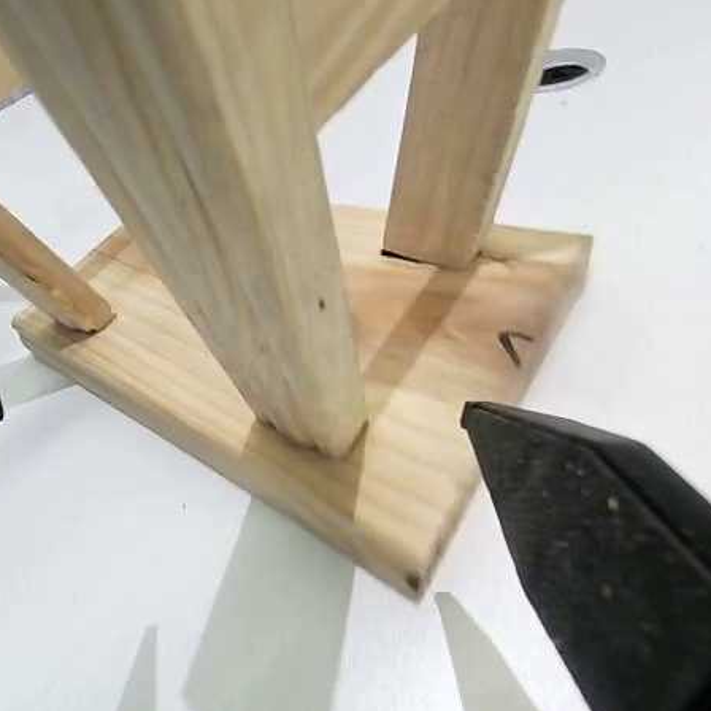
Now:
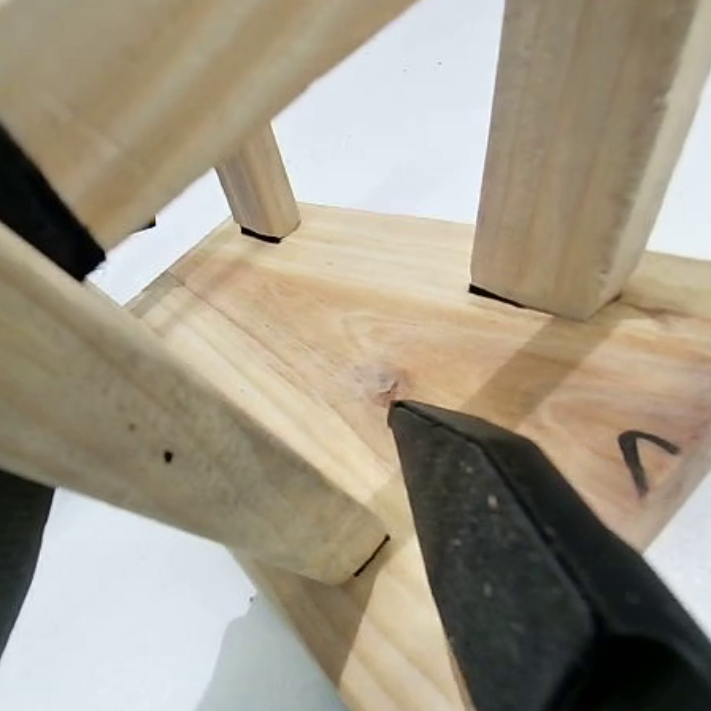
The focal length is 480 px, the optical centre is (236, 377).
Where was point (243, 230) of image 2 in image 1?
hidden
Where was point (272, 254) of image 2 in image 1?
hidden
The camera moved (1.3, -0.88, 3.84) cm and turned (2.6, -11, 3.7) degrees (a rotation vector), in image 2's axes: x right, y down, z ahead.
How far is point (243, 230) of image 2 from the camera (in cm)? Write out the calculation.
Same point in image 1: hidden, so can't triangulate
Depth by eye ≈ 30.2 cm
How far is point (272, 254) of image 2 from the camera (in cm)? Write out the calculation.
Same point in image 1: hidden, so can't triangulate
Depth by eye ≈ 26.8 cm
